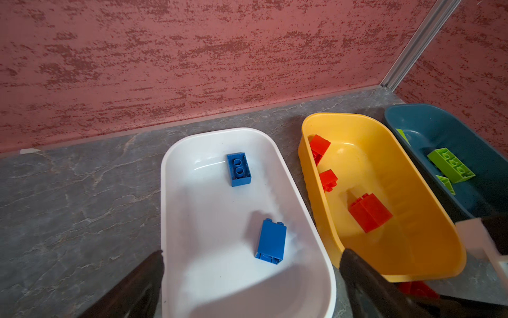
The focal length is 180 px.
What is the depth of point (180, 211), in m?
0.254
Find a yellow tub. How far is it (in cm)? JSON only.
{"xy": [413, 248], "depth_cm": 25.5}
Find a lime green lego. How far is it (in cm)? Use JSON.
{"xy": [445, 160], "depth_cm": 34.4}
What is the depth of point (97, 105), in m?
0.316
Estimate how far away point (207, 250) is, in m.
0.238
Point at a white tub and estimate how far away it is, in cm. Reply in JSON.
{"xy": [217, 282], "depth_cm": 21.9}
